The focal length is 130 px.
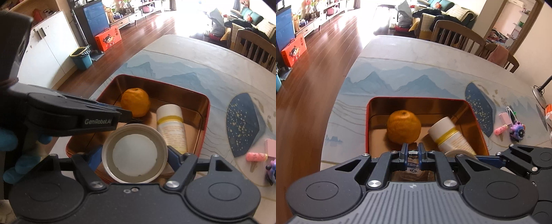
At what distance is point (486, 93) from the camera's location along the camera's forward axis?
380 mm

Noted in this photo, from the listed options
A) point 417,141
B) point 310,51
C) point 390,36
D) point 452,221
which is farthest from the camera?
point 310,51

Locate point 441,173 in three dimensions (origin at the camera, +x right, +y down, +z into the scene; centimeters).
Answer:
(1.7, 3.4, 6.8)

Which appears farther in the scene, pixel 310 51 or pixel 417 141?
pixel 310 51

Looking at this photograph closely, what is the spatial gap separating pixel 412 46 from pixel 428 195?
18.51 inches

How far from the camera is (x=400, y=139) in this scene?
0.184 metres

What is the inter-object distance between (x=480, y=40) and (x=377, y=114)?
1045mm

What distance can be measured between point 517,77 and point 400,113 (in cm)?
85.4

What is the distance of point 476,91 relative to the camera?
0.368 metres

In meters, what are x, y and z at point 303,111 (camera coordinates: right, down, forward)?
(-1.053, -0.035, 0.924)

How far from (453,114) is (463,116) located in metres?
0.025

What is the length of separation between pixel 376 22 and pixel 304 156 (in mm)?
3008

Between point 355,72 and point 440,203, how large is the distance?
0.327 meters

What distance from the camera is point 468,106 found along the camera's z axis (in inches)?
9.02

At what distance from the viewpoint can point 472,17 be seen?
143.8 centimetres

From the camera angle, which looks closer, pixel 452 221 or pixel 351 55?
pixel 452 221

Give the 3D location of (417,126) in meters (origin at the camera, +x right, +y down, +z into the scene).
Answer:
(0.007, 0.017, 0.191)

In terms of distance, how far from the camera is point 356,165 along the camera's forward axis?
84mm

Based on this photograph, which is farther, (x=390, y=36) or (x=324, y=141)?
(x=390, y=36)

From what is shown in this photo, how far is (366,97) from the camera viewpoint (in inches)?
10.24

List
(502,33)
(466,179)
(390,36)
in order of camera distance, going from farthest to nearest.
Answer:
(502,33)
(390,36)
(466,179)

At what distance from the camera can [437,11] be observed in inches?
65.80

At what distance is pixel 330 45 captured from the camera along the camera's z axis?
61.76 inches
